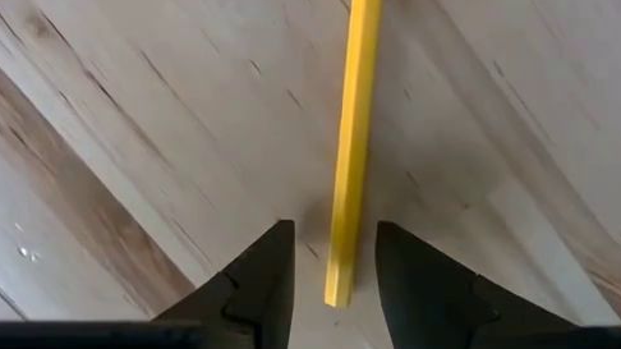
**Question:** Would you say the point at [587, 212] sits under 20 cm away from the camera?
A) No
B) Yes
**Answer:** B) Yes

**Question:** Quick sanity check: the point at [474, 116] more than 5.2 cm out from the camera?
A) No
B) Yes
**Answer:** B) Yes

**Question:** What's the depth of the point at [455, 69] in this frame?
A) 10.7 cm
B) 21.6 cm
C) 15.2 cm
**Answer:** A) 10.7 cm

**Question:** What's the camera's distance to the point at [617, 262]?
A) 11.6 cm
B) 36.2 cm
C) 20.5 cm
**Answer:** A) 11.6 cm

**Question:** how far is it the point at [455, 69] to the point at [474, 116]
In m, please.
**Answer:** 0.013 m

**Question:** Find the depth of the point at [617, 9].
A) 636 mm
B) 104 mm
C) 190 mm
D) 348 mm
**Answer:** B) 104 mm

